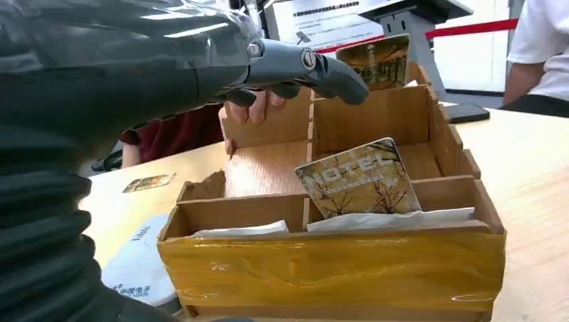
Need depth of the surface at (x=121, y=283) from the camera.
Approximately 20.8 cm.

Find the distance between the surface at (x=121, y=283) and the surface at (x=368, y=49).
approx 25.0 cm

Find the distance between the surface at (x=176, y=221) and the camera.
Somewhere near 18.9 cm.

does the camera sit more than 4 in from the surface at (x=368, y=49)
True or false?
True.

